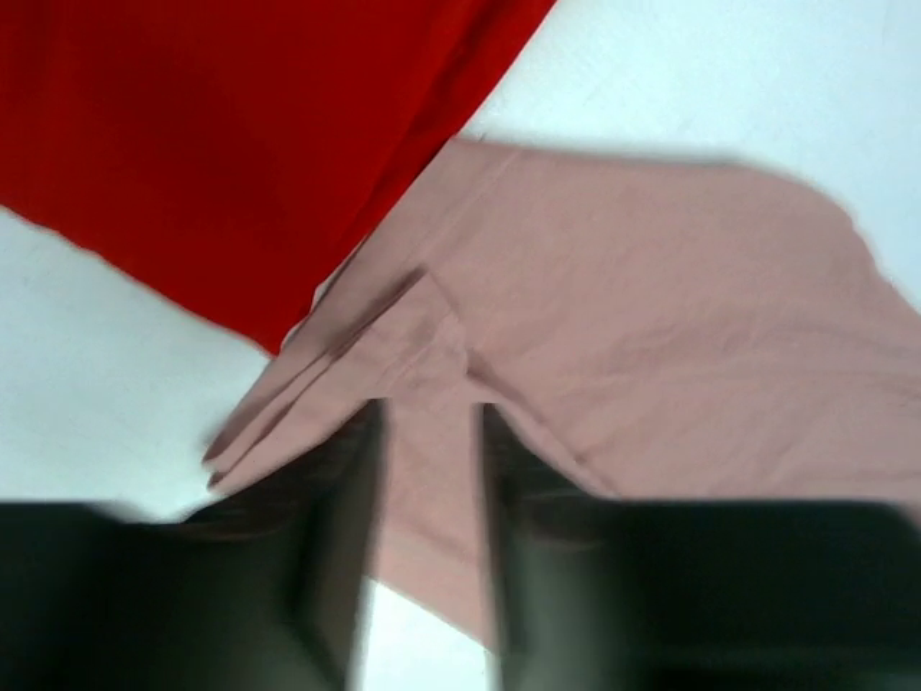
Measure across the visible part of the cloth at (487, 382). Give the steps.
Real size ≈ 34.7 cm
Edges: (214, 468), (872, 263)
Apparent size = √((872 - 214)² + (468 - 263)²) = 689 px
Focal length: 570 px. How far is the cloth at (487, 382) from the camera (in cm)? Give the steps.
Depth = focal length × real size / apparent size = 570 × 34.7 / 689 = 28.7 cm
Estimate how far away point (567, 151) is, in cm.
24.5
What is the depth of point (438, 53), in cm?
20.5
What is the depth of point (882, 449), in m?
0.34
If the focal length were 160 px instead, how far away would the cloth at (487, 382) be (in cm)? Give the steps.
Depth = focal length × real size / apparent size = 160 × 34.7 / 689 = 8.1 cm
